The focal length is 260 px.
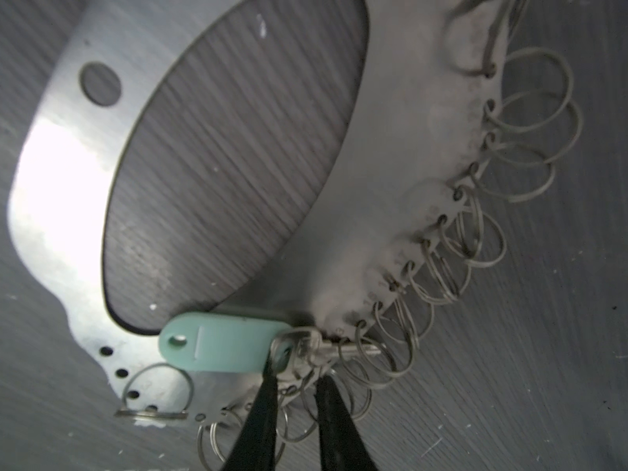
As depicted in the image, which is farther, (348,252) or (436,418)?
(436,418)

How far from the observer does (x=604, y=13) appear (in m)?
0.093

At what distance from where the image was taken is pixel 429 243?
10.3cm

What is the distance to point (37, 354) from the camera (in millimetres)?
78

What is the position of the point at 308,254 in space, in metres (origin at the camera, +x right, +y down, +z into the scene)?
(-0.002, 0.006, 0.092)

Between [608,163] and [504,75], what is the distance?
0.069 m

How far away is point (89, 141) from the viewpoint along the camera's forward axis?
2.54 inches

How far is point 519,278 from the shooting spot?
127mm

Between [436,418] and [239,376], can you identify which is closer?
[239,376]

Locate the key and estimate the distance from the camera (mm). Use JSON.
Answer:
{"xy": [309, 346], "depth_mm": 102}

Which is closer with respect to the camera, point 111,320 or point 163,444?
point 111,320

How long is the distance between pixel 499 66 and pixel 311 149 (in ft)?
0.214

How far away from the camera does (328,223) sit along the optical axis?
0.090 m

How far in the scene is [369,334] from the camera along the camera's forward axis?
0.113m

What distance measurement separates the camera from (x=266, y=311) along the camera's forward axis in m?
0.095

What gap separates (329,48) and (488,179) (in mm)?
74

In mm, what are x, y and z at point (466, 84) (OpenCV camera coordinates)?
(48, -45, 87)

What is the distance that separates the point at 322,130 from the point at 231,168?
29 mm
